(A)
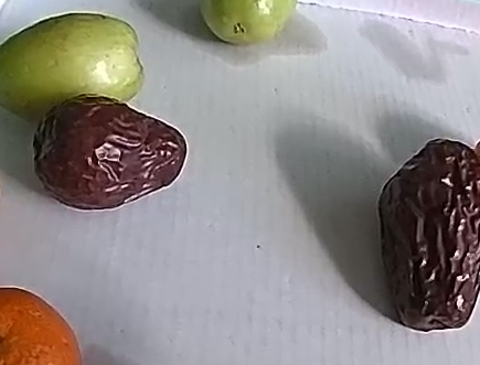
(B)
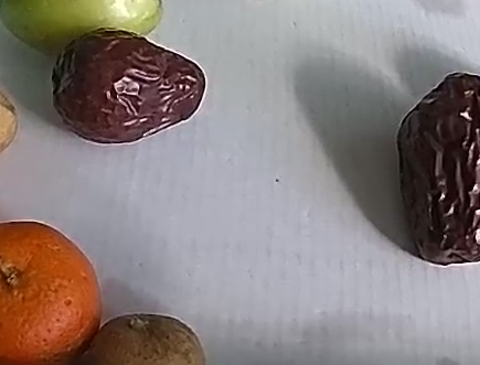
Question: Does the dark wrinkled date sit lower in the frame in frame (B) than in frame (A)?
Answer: no

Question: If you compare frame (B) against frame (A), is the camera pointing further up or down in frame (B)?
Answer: down

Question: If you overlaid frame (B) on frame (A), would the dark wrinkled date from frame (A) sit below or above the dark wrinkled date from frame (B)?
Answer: below

